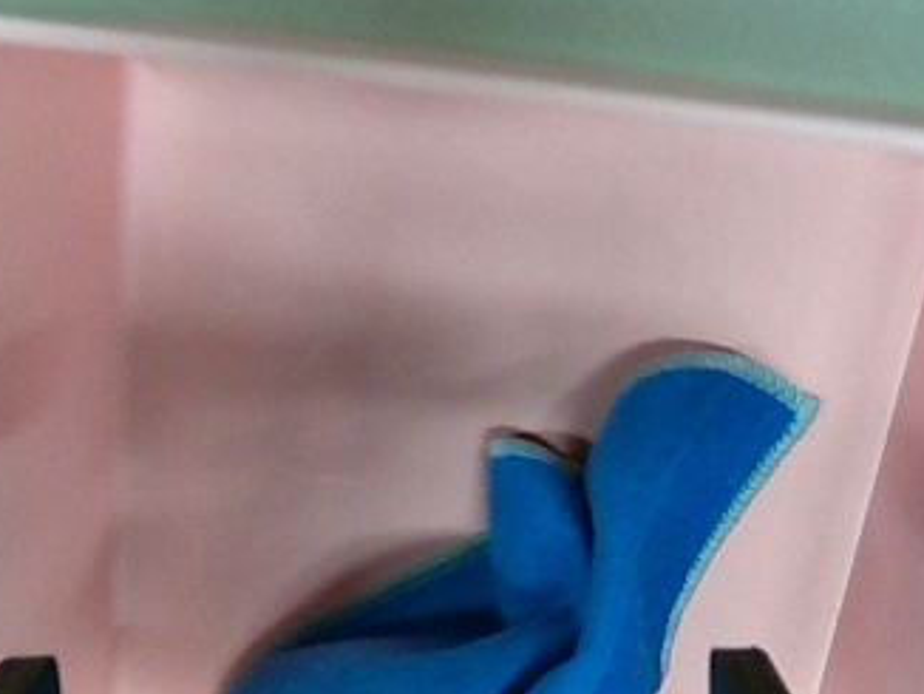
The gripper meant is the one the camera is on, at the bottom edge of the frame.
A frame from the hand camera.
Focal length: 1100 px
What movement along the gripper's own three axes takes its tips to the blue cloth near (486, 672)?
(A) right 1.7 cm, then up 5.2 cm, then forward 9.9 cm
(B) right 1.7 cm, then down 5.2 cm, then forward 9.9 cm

(B) right 1.7 cm, then down 5.2 cm, then forward 9.9 cm

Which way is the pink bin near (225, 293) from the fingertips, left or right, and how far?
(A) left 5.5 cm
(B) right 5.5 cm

(A) left 5.5 cm

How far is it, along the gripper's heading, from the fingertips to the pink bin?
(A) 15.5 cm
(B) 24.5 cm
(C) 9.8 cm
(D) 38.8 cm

(A) 15.5 cm

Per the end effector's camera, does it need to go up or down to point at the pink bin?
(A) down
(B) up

(B) up

